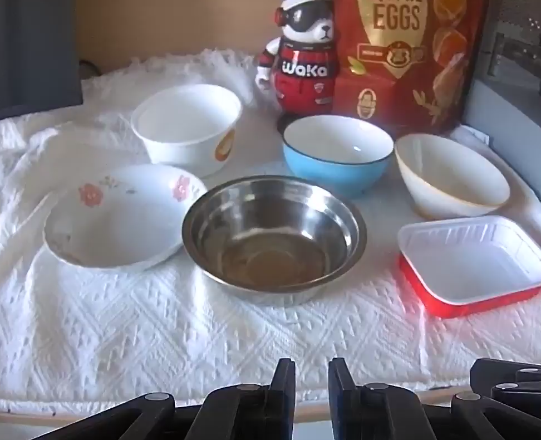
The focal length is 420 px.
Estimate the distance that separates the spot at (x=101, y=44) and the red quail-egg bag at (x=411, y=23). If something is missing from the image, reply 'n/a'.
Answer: Estimated: 50.5cm.
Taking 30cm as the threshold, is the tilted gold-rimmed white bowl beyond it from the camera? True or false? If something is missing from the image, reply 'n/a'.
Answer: true
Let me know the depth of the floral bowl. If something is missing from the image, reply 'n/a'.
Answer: Approximately 46.8cm.
